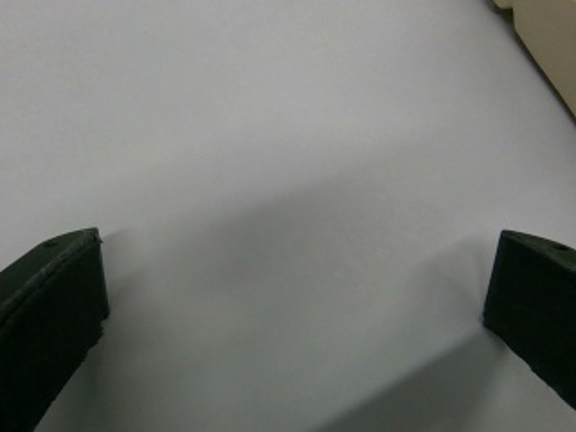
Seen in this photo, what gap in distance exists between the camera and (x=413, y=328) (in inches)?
3.90

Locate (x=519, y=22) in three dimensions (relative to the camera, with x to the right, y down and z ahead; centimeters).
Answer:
(8.0, -6.7, 14.0)

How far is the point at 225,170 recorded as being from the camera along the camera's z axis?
11.5cm

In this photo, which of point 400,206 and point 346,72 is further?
point 346,72

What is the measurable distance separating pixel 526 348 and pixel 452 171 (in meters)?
0.056

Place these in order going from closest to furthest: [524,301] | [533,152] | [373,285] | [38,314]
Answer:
[38,314] → [524,301] → [373,285] → [533,152]

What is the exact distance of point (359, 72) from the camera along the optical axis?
0.134 metres

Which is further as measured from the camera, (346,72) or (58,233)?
(346,72)

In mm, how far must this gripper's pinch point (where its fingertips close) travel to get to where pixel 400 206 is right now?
31

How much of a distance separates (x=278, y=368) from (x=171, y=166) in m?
0.064

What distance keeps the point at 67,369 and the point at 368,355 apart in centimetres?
6.6

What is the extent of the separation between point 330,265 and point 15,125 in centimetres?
10.8

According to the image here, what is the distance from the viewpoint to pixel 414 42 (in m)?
0.142

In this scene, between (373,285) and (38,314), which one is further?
(373,285)

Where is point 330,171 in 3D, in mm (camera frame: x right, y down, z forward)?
(12, -13, 117)

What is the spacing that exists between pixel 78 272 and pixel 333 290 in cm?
6.1

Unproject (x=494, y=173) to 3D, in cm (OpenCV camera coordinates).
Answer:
(6.1, -1.3, 12.0)

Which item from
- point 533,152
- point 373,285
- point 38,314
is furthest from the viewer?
point 533,152

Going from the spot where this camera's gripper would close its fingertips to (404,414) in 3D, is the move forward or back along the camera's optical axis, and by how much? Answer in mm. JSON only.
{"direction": "back", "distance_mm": 22}

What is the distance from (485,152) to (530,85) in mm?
34

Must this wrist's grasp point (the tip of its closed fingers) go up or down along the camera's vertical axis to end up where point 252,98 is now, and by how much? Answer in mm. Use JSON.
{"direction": "up", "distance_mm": 45}

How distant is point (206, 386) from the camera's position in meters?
0.090

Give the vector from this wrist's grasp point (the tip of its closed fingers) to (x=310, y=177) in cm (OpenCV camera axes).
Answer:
(0.4, -1.8, 0.3)

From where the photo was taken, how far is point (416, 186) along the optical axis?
4.59 inches

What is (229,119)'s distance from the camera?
0.123m

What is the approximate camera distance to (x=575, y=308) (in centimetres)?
7.1

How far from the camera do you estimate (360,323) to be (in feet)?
0.324
